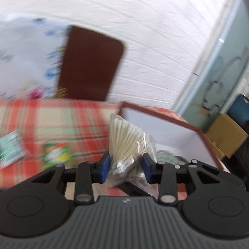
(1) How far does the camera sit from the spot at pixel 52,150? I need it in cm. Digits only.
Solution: 25.2
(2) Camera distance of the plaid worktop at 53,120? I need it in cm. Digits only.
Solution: 33.8
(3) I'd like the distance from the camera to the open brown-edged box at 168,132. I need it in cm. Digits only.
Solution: 42.4
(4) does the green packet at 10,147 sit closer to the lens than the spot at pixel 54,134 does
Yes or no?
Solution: Yes
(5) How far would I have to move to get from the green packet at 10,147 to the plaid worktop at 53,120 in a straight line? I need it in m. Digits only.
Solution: 0.150
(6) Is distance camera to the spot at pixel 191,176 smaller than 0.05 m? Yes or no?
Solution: No
